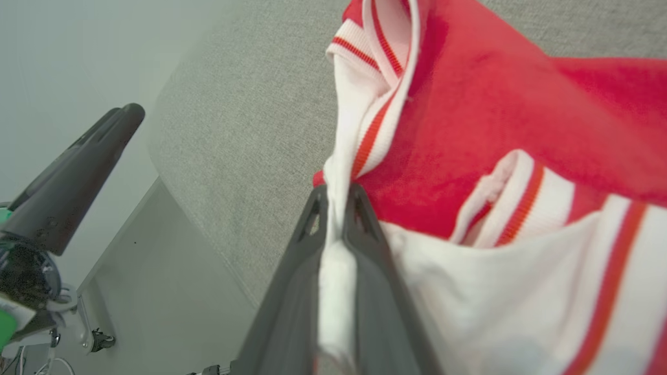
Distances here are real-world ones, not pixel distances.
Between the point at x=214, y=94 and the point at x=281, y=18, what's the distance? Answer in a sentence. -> The point at x=214, y=94 and the point at x=281, y=18 sit about 101 millimetres from each other.
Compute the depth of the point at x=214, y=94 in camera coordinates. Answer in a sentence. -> Measured from the camera, the point at x=214, y=94 is 317 millimetres away.
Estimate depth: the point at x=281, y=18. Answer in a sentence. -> Along the camera's viewing axis, the point at x=281, y=18 is 302 millimetres out.
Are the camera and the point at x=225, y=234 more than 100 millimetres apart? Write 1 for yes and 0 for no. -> 1
